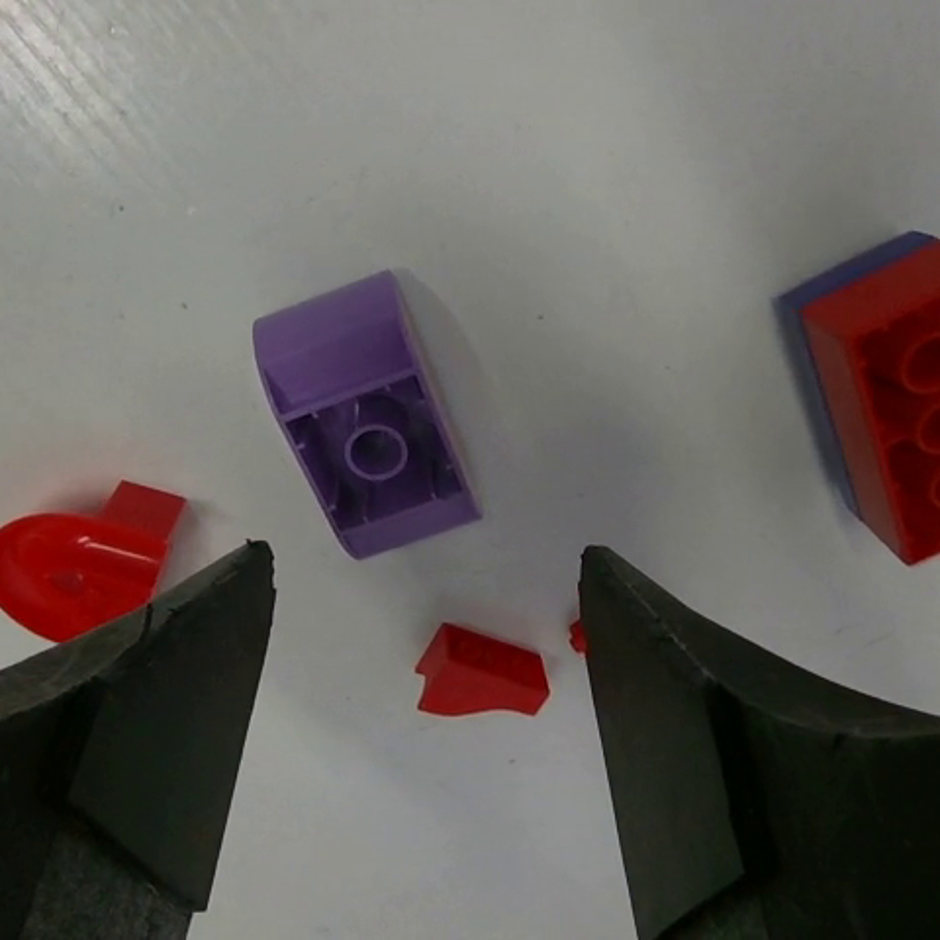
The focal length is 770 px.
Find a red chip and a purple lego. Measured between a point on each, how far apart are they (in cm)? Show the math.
Red chip: at (482, 674), depth ≈ 20.6 cm
Purple lego: at (367, 422), depth ≈ 16.1 cm
Difference across the image ≈ 7.0 cm
Depth difference = 20.6 - 16.1 = 4.5 cm
Distance = √(difference across the image² + depth difference²) = √(7.0² + 4.5²) = 8.3 cm
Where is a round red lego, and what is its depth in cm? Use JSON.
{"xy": [73, 564], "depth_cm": 17.9}
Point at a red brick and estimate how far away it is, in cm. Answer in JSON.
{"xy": [933, 402], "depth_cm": 15.8}
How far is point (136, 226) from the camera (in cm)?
15.8
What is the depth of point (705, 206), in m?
0.166
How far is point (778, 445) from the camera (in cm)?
19.5
